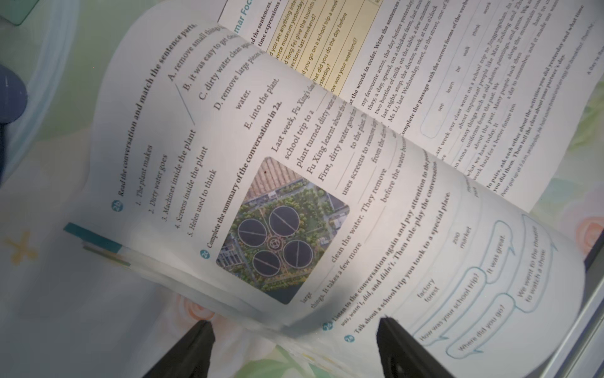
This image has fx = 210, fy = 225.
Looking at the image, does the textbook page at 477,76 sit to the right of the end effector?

yes

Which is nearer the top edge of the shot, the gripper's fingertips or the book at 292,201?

the book at 292,201

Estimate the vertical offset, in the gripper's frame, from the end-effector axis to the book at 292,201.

37 millimeters up

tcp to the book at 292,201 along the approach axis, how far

about 31 millimeters

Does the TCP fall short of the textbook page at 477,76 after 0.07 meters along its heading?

yes

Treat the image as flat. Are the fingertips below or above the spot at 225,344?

above

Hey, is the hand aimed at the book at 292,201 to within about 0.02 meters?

no

